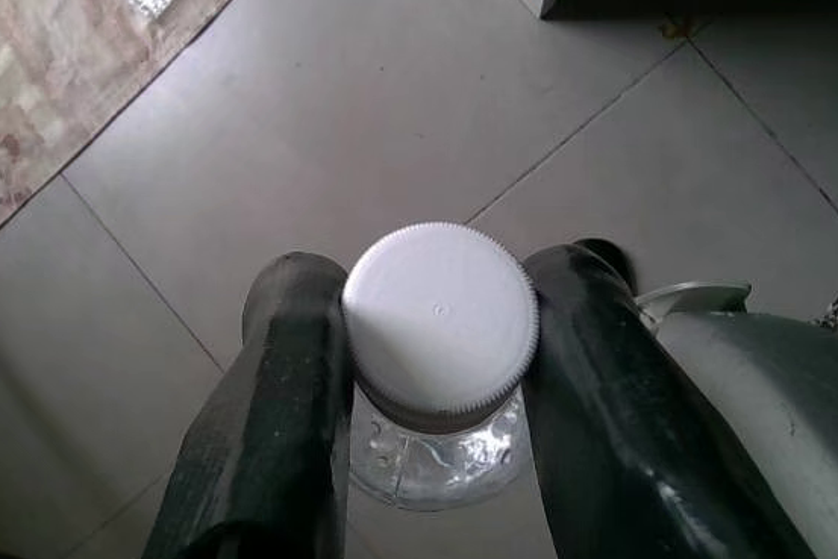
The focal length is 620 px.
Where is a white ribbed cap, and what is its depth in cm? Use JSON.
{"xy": [438, 300], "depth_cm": 8.2}
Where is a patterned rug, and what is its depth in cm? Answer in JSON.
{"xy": [25, 50], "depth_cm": 68.6}
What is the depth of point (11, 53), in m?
0.690
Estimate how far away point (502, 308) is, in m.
0.082
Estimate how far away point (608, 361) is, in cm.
6.7
